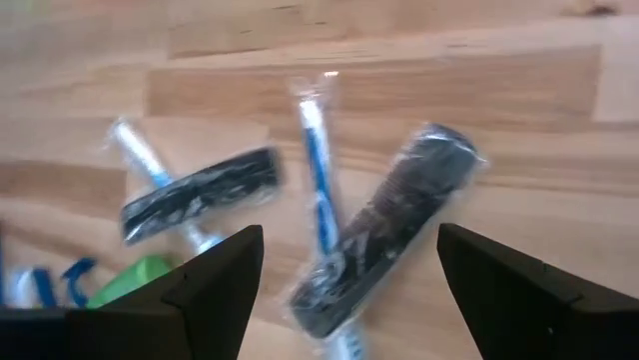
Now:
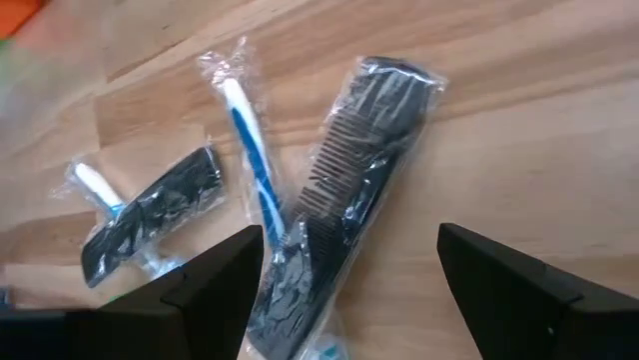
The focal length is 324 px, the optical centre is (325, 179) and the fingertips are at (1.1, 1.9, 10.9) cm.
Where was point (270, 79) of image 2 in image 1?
[344, 111]
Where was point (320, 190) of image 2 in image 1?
[375, 214]
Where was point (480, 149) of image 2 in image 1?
[505, 213]
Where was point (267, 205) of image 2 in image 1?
[324, 214]
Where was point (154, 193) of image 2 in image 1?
[211, 176]
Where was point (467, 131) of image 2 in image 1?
[498, 198]
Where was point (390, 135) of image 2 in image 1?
[440, 187]
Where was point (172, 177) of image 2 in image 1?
[232, 167]
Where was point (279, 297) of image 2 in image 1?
[328, 288]
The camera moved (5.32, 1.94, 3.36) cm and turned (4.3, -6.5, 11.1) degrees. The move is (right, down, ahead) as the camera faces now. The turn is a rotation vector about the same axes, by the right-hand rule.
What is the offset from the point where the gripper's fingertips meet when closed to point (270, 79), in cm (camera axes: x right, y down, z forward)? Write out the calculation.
Same point in image 1: (344, 111)
Lens distortion: small
Corrected for the turn = (344, 111) rotated by (-4.3, 6.5, -11.1) degrees = (369, 129)
Parallax in x = 369 − 270 = 99 px
Pixels from centre = 369 − 325 = 44 px
Depth = (focal length × move right − pixels from centre × move ahead) / parallax = (324 × 5.32 − 44 × 3.36) / 99 = (1723.68 − 147.84) / 99 = 1575.84 / 99 = 15.9 cm
Right of the camera = (x − centre x) × depth / focal length = (270 − 325) × 15.9 / 324 = -2.7 cm
Down from the camera = (y − centre y) × depth / focal length = (79 − 179) × 15.9 / 324 = -4.9 cm
Offset = (right, down, depth) − fingertips = (-2.7, -4.9, 15.9) − (1.1, 1.9, 10.9) = (-3.8, -6.8, 5.0) cm
Would the fingertips close on that exact spot? no
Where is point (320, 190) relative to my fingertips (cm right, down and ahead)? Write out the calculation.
Same point in image 1: (375, 214)
Lens distortion: small
Corrected for the turn = (375, 214) rotated by (-4.3, 6.5, -11.1) degrees = (422, 226)
Parallax in x = 422 − 320 = 102 px
Pixels from centre = 422 − 325 = 97 px
Depth = (focal length × move right − pixels from centre × move ahead) / parallax = (324 × 5.32 − 97 × 3.36) / 102 = (1723.68 − 325.92) / 102 = 1397.76 / 102 = 13.7 cm
Right of the camera = (x − centre x) × depth / focal length = (320 − 325) × 13.7 / 324 = -0.2 cm
Down from the camera = (y − centre y) × depth / focal length = (190 − 179) × 13.7 / 324 = 0.5 cm
Offset = (right, down, depth) − fingertips = (-0.2, 0.5, 13.7) − (1.1, 1.9, 10.9) = (-1.3, -1.4, 2.8) cm
Would the fingertips close on that exact spot? no
